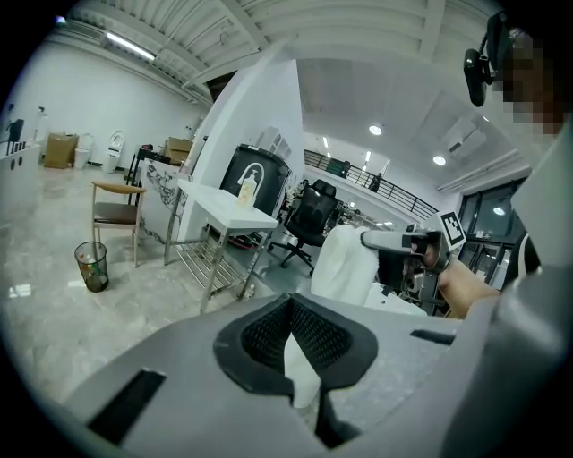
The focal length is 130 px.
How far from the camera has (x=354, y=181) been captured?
6.26 meters

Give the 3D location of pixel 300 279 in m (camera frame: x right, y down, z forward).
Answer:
(0.132, 0.560, 1.381)

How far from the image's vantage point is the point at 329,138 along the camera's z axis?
597.0 cm

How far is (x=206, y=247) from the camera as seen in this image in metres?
1.36

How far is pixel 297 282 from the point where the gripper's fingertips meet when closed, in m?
1.31

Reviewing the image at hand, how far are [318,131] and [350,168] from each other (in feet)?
8.27

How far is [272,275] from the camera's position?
1247mm

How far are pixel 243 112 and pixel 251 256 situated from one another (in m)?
1.51

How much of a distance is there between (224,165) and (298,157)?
3.50 meters

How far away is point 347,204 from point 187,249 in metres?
6.43

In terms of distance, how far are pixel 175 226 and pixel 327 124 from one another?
731.4cm

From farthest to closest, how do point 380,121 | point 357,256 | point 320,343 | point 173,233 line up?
point 380,121
point 173,233
point 357,256
point 320,343

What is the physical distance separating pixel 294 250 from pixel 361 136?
6.63 m

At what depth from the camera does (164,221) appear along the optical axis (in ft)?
3.68

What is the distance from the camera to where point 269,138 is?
248.7 centimetres

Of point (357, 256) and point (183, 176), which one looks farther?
point (183, 176)

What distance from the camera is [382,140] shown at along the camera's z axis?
4767mm

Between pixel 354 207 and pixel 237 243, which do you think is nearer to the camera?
pixel 237 243

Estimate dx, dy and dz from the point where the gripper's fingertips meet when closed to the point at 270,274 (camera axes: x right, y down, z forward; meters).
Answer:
(-0.171, 0.397, 1.133)

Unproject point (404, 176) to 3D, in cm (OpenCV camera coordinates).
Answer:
(549.9, -239.2, 501.9)

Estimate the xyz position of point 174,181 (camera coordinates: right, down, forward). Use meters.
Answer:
(-1.091, -0.442, 1.037)

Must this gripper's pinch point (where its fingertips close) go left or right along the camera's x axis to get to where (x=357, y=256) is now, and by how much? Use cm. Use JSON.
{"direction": "right", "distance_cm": 9.7}

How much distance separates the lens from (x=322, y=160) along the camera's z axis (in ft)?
21.75

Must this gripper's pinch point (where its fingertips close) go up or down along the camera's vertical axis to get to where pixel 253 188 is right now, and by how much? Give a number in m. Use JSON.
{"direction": "up", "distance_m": 0.363}

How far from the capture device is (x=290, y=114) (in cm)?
278.4

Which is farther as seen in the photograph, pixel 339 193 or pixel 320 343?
pixel 339 193

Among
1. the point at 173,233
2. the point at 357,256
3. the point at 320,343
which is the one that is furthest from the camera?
the point at 173,233
